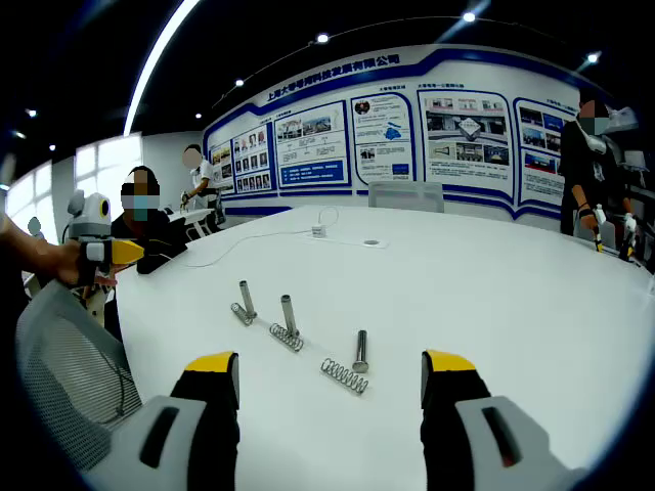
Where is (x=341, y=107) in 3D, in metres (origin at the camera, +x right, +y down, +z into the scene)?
(0.116, -1.689, 2.089)

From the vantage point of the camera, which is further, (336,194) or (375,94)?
(336,194)

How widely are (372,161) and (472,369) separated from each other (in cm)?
236.2

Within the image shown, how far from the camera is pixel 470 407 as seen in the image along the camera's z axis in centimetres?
6.6

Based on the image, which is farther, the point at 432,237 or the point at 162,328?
the point at 432,237

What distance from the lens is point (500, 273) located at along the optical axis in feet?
1.156

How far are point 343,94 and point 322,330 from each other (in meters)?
2.614

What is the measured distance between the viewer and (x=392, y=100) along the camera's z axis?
1773 millimetres

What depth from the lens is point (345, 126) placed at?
7.084 ft

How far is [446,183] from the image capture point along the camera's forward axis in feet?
5.997

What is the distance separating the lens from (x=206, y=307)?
32.4 cm

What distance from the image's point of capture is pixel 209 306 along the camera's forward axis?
1.076 feet

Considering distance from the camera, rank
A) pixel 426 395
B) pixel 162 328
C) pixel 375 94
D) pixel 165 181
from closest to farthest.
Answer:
1. pixel 426 395
2. pixel 162 328
3. pixel 375 94
4. pixel 165 181

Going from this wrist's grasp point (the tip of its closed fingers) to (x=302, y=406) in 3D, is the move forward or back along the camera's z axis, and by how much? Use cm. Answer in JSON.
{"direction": "forward", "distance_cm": 3.6}

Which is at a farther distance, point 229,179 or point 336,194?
point 229,179

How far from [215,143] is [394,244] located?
4.511 m

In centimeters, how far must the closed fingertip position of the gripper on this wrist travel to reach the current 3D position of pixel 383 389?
9.7

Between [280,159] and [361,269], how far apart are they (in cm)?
284.9

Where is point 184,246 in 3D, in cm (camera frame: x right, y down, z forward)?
(-54.2, -2.8, 66.6)

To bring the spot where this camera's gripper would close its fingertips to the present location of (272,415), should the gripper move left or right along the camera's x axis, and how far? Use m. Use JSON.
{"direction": "left", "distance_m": 0.057}

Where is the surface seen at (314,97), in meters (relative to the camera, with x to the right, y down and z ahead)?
(-0.209, -1.962, 2.194)

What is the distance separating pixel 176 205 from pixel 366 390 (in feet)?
16.003

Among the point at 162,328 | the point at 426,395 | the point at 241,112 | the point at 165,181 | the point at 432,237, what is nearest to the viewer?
the point at 426,395

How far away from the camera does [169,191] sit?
3.407 meters

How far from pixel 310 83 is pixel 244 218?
2.611 metres

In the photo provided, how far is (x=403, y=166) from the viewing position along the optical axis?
2.003 meters

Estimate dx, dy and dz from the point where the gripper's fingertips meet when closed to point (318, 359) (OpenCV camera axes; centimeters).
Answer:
(-1.8, 5.7, 9.5)
